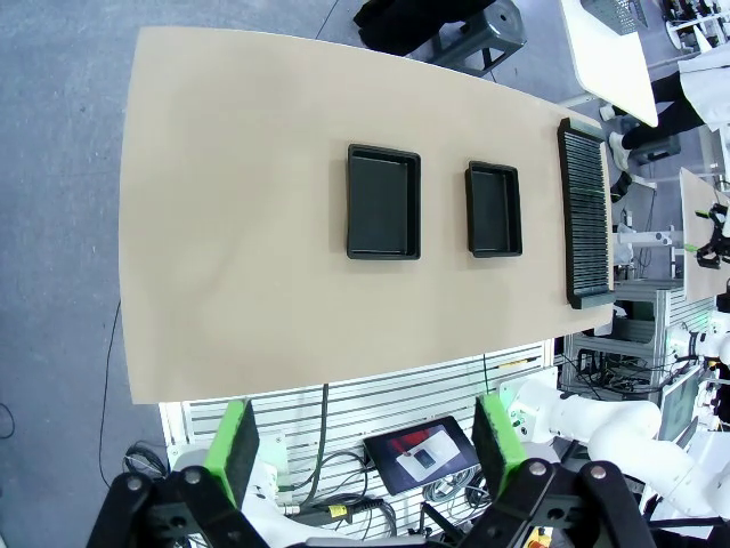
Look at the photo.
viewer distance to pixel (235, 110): 58.6 centimeters
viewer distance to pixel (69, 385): 116.2 centimeters
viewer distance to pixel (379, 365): 71.9 centimeters
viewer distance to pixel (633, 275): 267.4 centimeters
